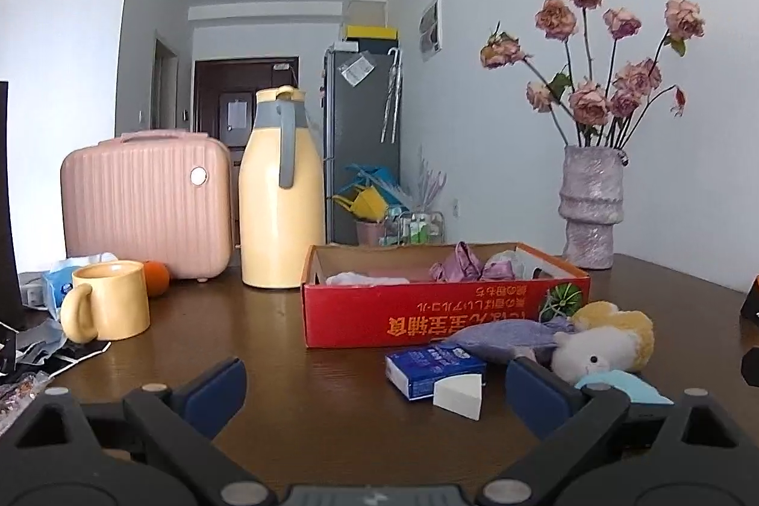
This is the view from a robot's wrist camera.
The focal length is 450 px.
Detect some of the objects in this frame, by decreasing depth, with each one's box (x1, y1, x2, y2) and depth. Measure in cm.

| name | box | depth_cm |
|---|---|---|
| gray refrigerator | [322, 50, 400, 245] | 327.4 |
| white ceramic vase | [559, 146, 624, 270] | 79.3 |
| yellow thermos jug | [239, 86, 325, 289] | 66.4 |
| pink suitcase | [60, 130, 233, 279] | 66.2 |
| red cardboard box | [302, 243, 590, 348] | 47.0 |
| yellow mug | [60, 261, 150, 343] | 44.6 |
| purple plush toy | [448, 316, 575, 364] | 38.8 |
| white plush toy | [551, 302, 654, 385] | 36.5 |
| blue box | [386, 343, 486, 401] | 36.1 |

